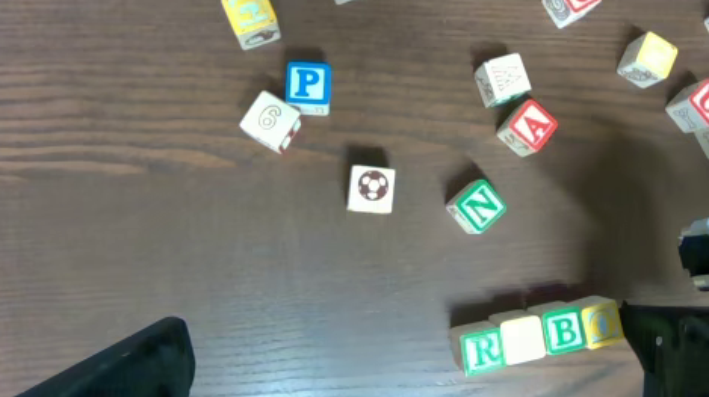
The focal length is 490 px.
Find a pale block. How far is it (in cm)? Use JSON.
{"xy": [520, 341], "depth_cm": 34.4}
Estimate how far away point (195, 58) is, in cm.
35.8
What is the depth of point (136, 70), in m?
0.350
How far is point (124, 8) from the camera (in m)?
0.353
